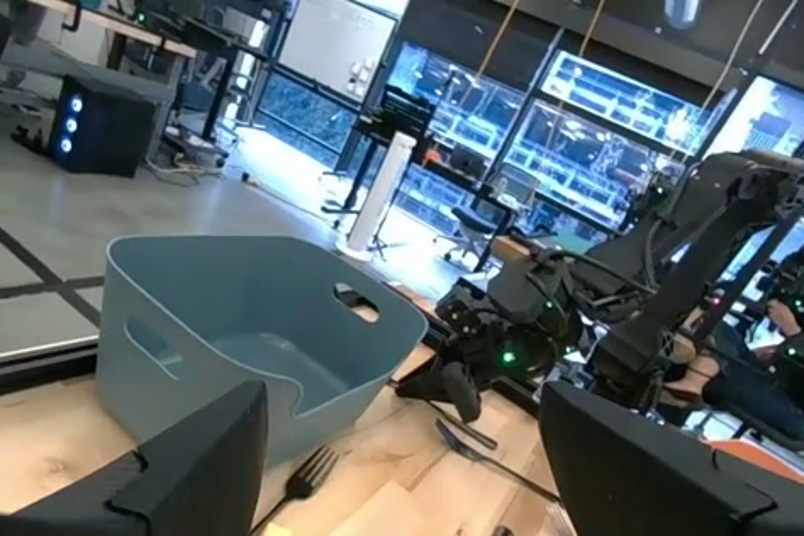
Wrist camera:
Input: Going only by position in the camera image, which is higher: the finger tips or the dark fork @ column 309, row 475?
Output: The finger tips are higher in the camera image.
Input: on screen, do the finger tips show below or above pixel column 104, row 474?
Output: The finger tips appear above pixel column 104, row 474 in the picture.
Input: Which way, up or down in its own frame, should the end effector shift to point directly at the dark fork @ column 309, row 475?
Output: The gripper should go down.
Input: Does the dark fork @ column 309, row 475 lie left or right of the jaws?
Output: Left, as far as I can tell.
